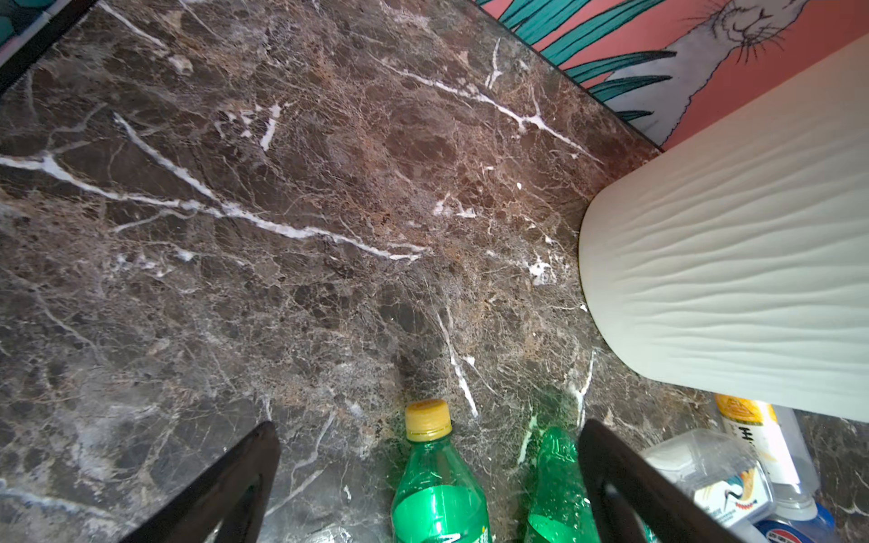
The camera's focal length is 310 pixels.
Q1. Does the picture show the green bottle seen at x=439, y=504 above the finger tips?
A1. No.

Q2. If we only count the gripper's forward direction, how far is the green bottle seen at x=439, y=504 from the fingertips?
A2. ~4.0 centimeters.

